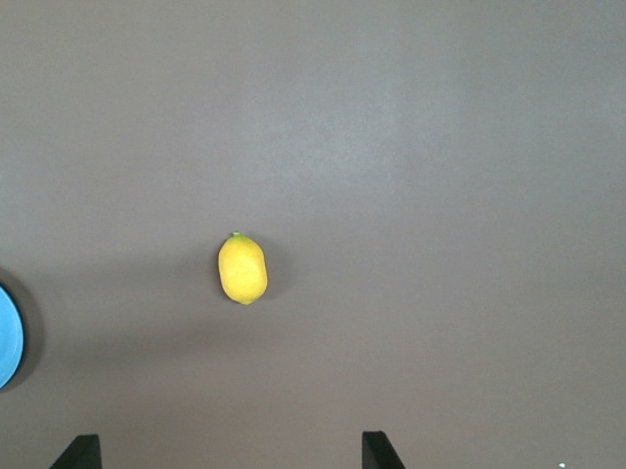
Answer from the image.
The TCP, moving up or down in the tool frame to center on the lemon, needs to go 24mm up.
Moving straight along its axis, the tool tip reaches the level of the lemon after 381mm.
